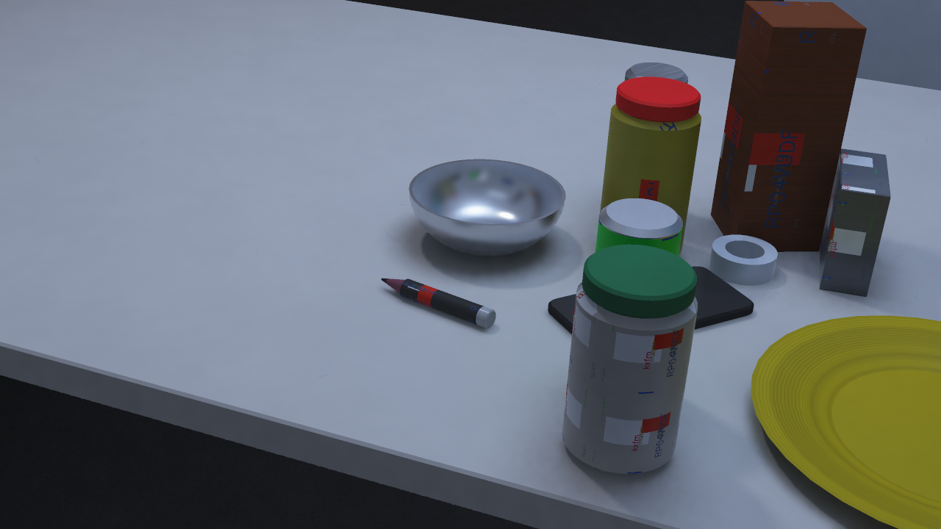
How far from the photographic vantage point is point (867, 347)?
82.8cm

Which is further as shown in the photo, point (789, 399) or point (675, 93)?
point (675, 93)

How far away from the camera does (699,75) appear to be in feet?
4.520

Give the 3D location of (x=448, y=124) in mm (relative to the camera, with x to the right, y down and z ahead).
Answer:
(-23, -148, 1203)

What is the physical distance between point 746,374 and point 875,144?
19.79 inches

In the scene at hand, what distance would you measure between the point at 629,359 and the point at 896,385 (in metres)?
0.251

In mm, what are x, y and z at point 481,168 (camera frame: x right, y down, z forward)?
(9, -85, 1008)

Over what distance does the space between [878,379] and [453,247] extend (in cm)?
34.0

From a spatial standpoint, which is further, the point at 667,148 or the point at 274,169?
the point at 274,169

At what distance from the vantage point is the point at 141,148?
111.4cm

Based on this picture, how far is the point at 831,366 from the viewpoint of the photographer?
80.6cm

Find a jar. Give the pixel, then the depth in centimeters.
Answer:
[629,358], 65.6 centimeters

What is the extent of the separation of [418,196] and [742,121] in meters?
0.278

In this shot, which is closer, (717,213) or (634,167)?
(634,167)

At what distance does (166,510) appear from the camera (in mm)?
1563

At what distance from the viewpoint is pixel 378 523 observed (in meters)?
1.557

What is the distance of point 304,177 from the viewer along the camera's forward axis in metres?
1.070

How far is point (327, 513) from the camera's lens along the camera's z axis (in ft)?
5.155
